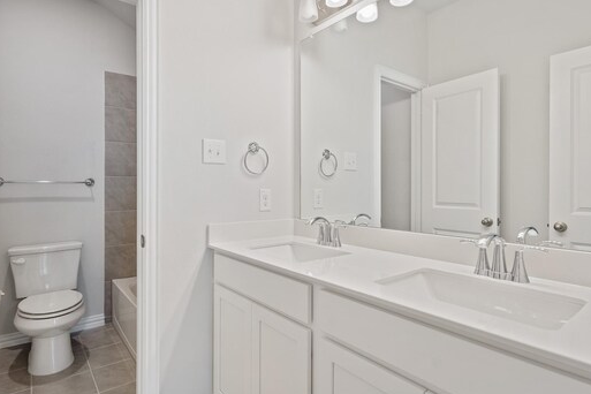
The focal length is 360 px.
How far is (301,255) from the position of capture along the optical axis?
5.82ft

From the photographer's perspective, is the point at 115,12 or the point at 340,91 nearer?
the point at 340,91

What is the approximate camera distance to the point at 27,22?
90.9 inches

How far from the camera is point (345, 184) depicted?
182 cm

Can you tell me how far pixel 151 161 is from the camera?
4.87 ft

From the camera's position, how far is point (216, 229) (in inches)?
66.5

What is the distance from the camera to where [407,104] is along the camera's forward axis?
1.49 meters

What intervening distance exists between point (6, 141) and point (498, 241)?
2.81m

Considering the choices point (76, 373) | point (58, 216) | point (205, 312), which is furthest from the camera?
point (58, 216)

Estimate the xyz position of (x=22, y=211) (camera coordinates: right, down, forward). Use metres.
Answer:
(-1.84, 0.10, 2.34)

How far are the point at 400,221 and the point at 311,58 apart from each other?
100 cm

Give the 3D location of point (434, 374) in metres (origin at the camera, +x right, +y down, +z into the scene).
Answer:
(0.31, 0.40, 0.82)

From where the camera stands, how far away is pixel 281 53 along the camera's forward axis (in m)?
1.93

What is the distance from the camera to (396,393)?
0.90 m

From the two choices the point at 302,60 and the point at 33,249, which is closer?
the point at 302,60

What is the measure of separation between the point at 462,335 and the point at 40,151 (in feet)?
8.91

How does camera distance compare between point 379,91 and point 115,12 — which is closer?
point 379,91

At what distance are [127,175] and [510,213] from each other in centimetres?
261

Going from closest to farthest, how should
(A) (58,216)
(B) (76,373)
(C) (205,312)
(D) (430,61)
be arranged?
(D) (430,61) < (C) (205,312) < (B) (76,373) < (A) (58,216)

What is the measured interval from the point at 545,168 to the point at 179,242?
1404 mm

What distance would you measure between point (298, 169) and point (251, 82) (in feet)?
1.72

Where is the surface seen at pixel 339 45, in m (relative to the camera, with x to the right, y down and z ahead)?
(0.22, -0.77, 1.80)

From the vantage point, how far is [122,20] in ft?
8.91
